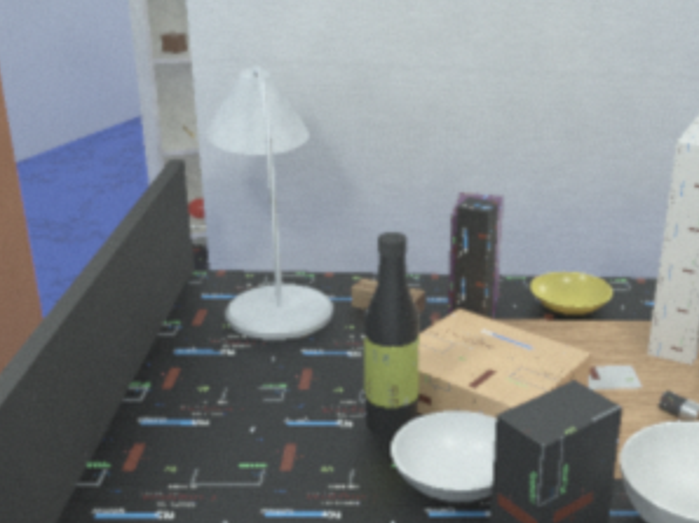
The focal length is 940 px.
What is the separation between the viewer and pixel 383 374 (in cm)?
103.3

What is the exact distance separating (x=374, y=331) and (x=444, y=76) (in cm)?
64.9

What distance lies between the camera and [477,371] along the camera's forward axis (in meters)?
1.075

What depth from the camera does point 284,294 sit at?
1366 millimetres

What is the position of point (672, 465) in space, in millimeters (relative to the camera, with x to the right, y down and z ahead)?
(341, 217, 956)

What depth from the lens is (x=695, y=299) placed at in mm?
1152

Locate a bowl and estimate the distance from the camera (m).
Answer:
(449, 456), 1.018 m

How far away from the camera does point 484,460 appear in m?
1.005

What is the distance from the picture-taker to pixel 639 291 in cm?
139.3

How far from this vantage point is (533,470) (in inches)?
31.56

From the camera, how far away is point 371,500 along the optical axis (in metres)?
0.962

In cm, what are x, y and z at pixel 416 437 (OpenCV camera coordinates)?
(7.4, 19.1, 101.7)

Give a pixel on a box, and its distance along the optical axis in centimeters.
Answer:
(697, 231), 112.0 centimeters
